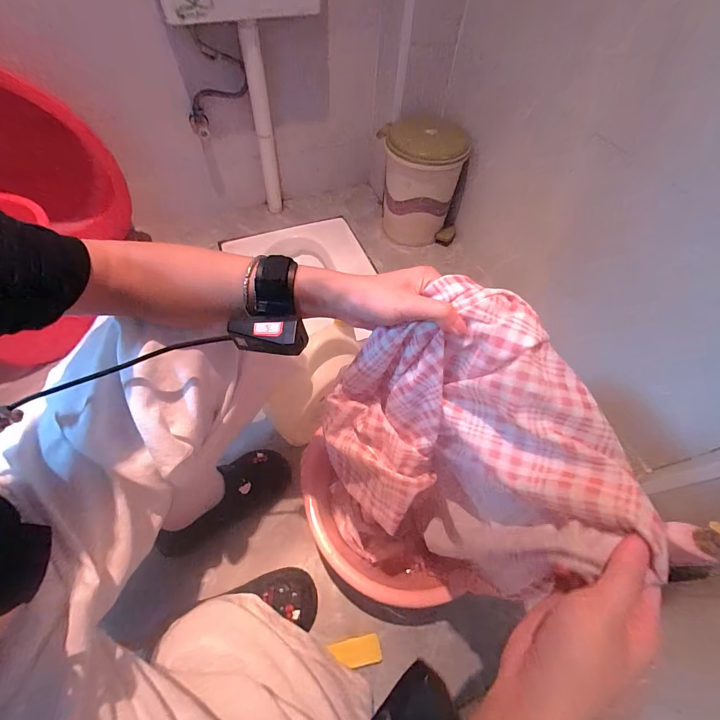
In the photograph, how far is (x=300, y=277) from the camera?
12.01 inches

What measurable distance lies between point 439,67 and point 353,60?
24.3cm

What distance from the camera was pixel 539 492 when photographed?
0.273 metres

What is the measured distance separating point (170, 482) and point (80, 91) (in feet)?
3.801

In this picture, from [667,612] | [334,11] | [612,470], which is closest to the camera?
[612,470]

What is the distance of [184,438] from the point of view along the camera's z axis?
1.266 ft

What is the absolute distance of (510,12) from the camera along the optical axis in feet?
2.450

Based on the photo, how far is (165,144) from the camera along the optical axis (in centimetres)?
104.4

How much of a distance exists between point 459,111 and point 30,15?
3.594 feet

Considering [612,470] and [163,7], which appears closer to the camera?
[612,470]

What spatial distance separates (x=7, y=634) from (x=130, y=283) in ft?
1.058

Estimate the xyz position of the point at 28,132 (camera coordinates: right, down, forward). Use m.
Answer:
(-0.753, -0.516, 0.764)

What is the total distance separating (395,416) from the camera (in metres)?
0.374

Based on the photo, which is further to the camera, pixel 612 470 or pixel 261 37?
pixel 261 37

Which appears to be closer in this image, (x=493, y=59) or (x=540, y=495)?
(x=540, y=495)

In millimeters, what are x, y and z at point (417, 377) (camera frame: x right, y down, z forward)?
(56, 17, 326)

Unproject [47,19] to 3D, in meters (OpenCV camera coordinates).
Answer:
(-0.739, -0.805, 0.794)

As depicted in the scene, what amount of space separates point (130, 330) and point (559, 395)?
0.410 m

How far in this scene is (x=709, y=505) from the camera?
61.1 cm

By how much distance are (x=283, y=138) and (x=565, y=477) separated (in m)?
1.267

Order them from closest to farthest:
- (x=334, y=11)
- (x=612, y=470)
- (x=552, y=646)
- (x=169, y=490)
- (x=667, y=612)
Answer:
(x=552, y=646) < (x=612, y=470) < (x=169, y=490) < (x=667, y=612) < (x=334, y=11)

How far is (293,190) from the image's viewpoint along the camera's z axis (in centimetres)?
124.9

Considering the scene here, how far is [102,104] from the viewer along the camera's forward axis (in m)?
0.952
